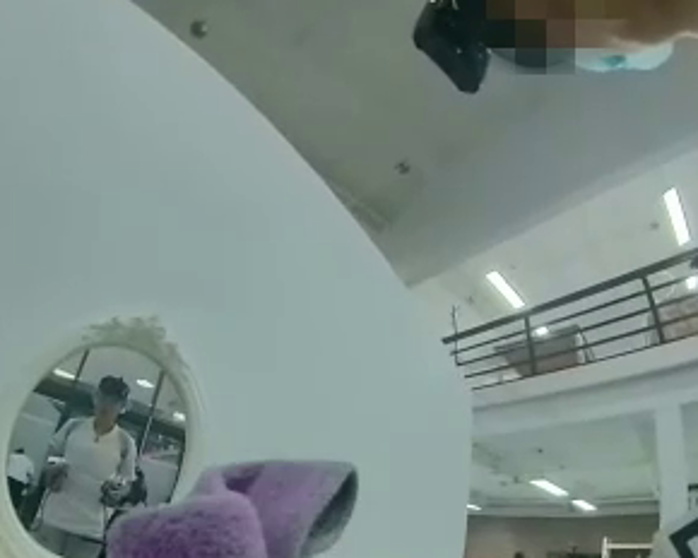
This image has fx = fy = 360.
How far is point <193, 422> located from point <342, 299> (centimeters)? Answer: 85.4 centimeters
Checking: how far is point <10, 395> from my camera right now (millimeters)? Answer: 553 millimeters
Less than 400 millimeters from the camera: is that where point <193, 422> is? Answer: No
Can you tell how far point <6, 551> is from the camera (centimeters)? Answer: 38.1 centimeters
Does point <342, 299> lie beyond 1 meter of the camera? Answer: Yes
